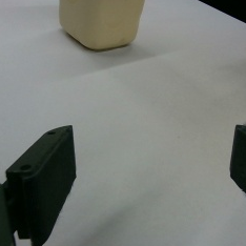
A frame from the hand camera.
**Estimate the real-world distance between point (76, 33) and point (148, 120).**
0.147 m.

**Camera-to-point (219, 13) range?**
0.557 m.

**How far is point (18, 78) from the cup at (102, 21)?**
0.107 m.

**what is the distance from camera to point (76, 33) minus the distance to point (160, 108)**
0.050 m.

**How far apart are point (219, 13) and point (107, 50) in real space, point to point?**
0.413 m.

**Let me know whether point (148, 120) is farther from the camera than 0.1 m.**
Yep.

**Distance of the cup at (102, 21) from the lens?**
0.250 m.

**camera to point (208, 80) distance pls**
0.288 m.

